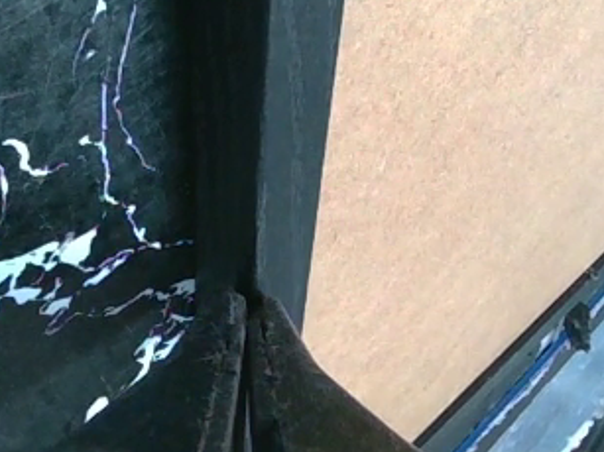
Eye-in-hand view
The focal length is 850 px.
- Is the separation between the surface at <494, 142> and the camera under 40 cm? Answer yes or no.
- yes
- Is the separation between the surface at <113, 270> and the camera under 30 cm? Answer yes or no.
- yes
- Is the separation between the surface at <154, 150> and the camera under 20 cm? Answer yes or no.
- yes
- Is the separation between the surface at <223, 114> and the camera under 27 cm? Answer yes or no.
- yes
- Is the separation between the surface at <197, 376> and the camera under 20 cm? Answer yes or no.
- yes
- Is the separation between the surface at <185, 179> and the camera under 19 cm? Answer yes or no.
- yes
